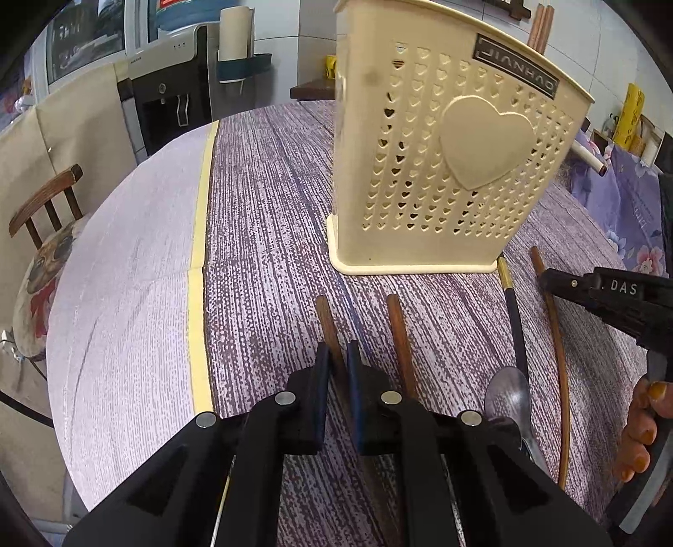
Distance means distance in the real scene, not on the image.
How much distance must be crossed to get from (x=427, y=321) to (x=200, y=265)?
15.2cm

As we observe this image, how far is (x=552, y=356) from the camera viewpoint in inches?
5.19

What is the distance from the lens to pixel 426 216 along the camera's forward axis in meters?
0.135

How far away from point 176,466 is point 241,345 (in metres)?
0.083

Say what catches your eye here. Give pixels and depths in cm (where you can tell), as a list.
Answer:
- dark brown chopstick (324, 316): 14.3 cm
- water dispenser (168, 105)
- lighter brown chopstick (555, 336): 14.1 cm
- cream heart-patterned utensil holder (454, 160): 10.0 cm
- wooden chair (46, 198)
- purple tablecloth (274, 210): 20.0 cm

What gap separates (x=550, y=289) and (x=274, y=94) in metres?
0.909

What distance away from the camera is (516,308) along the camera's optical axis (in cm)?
15.0

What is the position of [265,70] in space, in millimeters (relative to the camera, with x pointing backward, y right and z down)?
(-552, -214, -632)

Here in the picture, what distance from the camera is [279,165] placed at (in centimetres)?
24.4

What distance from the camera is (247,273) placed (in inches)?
6.21

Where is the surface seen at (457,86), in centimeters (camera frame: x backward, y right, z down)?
(-7.1, 4.7, -7.7)

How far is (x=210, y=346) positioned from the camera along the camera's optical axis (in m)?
0.125

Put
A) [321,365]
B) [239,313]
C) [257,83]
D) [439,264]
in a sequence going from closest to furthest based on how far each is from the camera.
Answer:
[321,365], [239,313], [439,264], [257,83]

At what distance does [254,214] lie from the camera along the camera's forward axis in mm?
194

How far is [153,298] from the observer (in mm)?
139

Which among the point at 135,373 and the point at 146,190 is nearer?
the point at 135,373

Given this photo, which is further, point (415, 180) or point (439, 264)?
point (439, 264)
